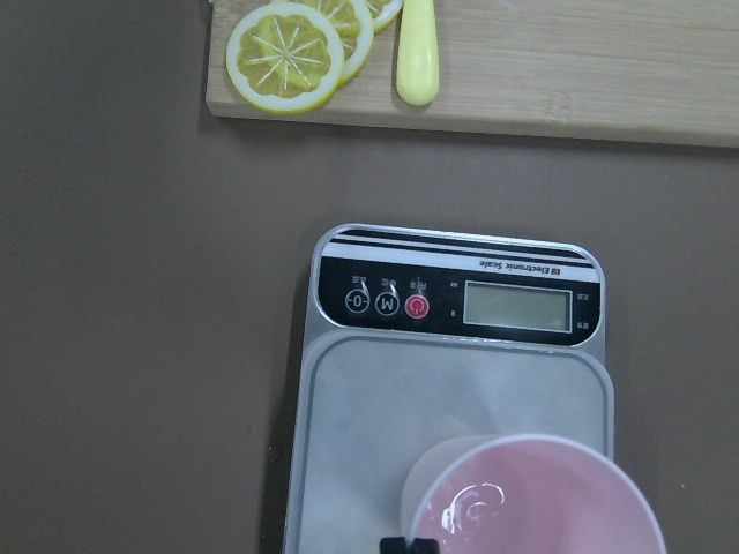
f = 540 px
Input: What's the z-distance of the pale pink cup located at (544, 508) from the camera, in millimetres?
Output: Close to 224 mm.
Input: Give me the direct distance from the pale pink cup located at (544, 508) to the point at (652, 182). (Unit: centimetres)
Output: Somewhere around 19.2 cm.
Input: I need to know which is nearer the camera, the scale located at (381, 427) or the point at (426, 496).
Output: The point at (426, 496).
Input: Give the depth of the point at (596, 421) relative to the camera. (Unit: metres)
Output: I'd estimate 0.247 m.
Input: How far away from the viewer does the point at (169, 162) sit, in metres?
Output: Close to 0.289 m.
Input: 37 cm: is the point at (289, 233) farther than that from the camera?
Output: no
